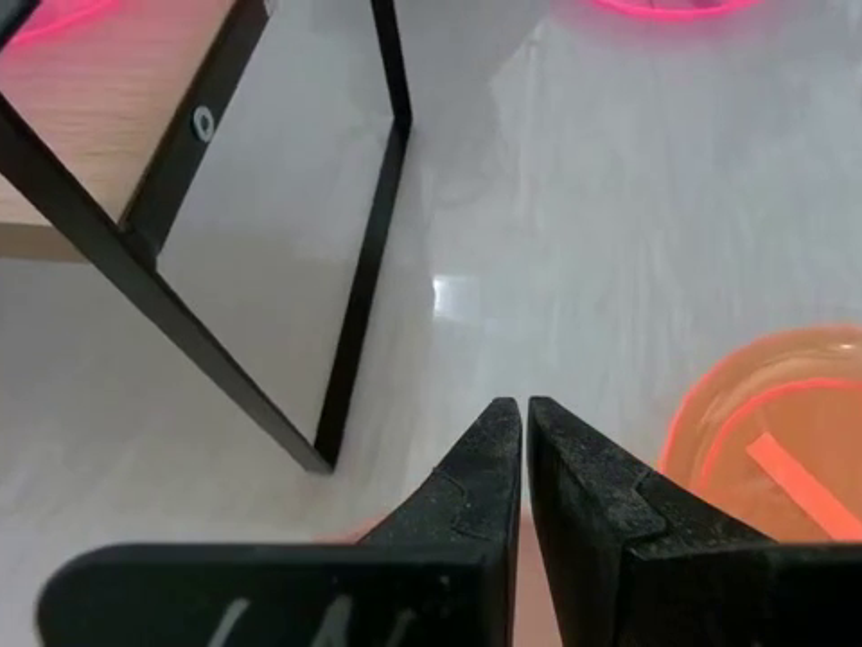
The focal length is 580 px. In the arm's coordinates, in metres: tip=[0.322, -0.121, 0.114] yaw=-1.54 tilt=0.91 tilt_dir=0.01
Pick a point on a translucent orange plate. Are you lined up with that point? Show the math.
Translucent orange plate: pixel (852, 437)
Spot straight below the gripper: (489, 559)
Offset right in the picture ≈ 0.145 m
Offset up in the picture ≈ 0.044 m
Picture right, in the arm's axes = (cos(yaw), sin(yaw)) = (cos(-1.54), sin(-1.54)) = (0.031, -1.000)
Picture up, in the arm's axes = (-sin(yaw), cos(yaw)) = (1.000, 0.031)
Move = offset right × picture right + offset up × picture up = 0.145 × (0.031, -1.000) + 0.044 × (1.000, 0.031) = (0.048, -0.144) m
New position = tip + move = (0.322, -0.121) + (0.048, -0.144) = (0.370, -0.265) m
Distance to move = √(0.048² + (-0.144)²) = 0.152 m
Lined up (within 0.02 m)? 0.152 ≥ 0.02, so no
